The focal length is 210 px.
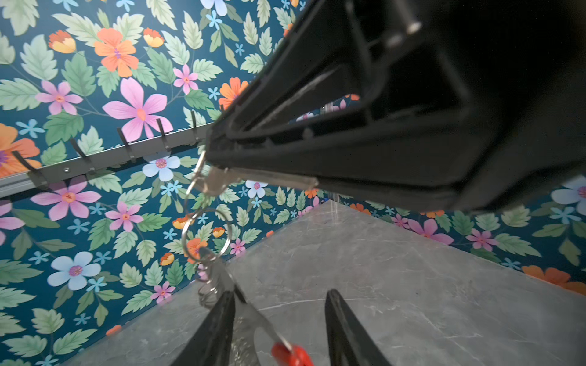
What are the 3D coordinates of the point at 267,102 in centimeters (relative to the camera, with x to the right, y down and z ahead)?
(-0.5, -2.8, 7.3)

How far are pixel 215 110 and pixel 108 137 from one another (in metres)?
0.256

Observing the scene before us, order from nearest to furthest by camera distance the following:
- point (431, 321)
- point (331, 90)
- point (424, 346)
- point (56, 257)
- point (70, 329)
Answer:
point (331, 90) < point (424, 346) < point (431, 321) < point (56, 257) < point (70, 329)

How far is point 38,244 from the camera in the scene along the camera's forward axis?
43.4 centimetres

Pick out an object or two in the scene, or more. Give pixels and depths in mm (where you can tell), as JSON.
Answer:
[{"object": "grey table", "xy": [412, 285], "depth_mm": 483}, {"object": "keyring", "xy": [222, 275]}, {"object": "round wire ring", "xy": [183, 236]}, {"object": "key", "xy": [215, 186]}]

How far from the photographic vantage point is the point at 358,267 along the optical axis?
553mm

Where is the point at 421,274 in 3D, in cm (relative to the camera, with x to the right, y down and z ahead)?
(34.8, 20.7, 50.2)

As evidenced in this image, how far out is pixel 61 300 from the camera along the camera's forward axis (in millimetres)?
473

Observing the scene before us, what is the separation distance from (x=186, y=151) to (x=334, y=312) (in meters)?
0.576

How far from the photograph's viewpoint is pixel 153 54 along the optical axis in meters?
0.473

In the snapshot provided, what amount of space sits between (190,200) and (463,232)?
796 millimetres

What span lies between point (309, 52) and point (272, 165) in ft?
0.122

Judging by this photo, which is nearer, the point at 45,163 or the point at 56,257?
the point at 45,163

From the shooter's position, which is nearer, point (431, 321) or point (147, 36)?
point (431, 321)

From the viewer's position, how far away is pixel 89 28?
40.6 centimetres

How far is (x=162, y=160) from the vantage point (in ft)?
1.764

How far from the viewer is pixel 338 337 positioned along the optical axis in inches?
3.16

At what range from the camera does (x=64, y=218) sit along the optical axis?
449 millimetres
